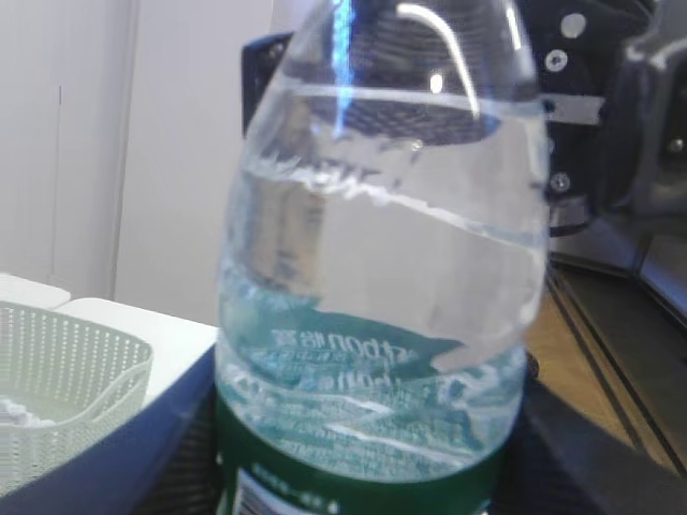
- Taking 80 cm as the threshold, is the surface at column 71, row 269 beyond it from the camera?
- yes
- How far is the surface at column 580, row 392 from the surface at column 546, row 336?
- It comes to 53.7 cm.
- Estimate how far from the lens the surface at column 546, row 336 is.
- Maybe 272.6 cm.
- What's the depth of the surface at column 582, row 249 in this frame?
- About 411.8 cm.
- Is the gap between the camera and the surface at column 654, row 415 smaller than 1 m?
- no
